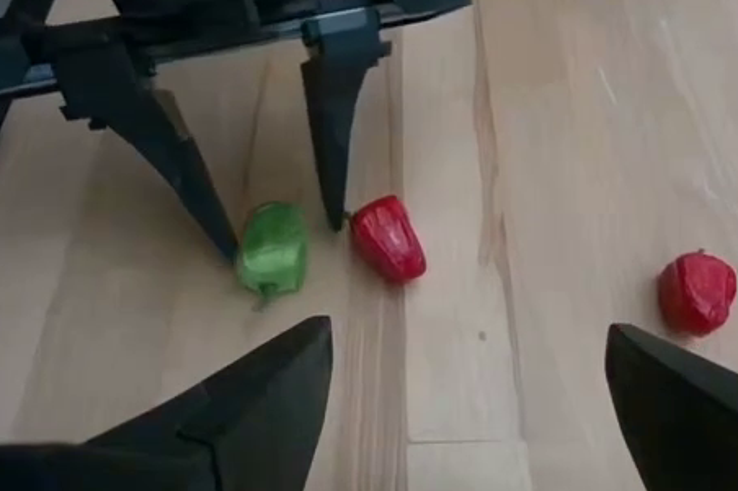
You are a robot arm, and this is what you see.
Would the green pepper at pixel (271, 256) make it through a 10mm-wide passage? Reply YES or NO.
NO.
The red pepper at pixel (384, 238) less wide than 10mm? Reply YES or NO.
NO.
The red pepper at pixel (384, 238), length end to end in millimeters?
36
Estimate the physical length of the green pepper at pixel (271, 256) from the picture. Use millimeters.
39
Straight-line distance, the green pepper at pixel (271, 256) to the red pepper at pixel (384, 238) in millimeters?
46
